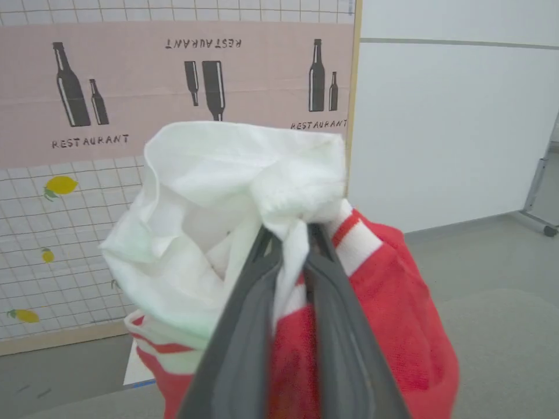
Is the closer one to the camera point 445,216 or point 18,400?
point 18,400

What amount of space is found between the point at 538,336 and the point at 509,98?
1.09 metres

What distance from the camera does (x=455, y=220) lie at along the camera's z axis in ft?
4.66

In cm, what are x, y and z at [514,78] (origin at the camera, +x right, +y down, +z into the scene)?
(98.3, -54.7, 112.6)

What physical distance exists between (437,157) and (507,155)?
422 millimetres

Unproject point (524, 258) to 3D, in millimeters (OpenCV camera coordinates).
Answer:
(1107, 224, 1251)

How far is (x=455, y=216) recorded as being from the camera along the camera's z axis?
1.41m

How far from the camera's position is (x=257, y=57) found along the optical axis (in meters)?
0.69

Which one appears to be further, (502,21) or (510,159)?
(510,159)

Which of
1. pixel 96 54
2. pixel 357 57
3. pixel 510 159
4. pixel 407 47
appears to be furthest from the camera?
pixel 510 159

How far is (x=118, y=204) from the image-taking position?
2.497 ft

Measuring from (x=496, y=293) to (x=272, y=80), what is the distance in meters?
0.75

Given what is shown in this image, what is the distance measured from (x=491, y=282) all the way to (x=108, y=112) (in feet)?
4.76

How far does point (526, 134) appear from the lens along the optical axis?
128.2 centimetres

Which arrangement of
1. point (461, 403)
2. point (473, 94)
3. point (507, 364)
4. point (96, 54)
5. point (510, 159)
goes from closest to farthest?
point (461, 403) < point (507, 364) < point (96, 54) < point (473, 94) < point (510, 159)

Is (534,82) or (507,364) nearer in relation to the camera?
(507,364)

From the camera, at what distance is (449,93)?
1082mm

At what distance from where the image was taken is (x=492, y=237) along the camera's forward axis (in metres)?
1.40

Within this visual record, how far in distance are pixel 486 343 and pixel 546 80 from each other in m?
1.32

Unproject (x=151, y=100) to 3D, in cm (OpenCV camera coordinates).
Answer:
(-30.9, -26.3, 67.1)

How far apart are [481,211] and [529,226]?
294 mm

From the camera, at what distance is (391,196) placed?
48.81 inches

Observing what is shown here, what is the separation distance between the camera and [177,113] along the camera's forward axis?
699mm
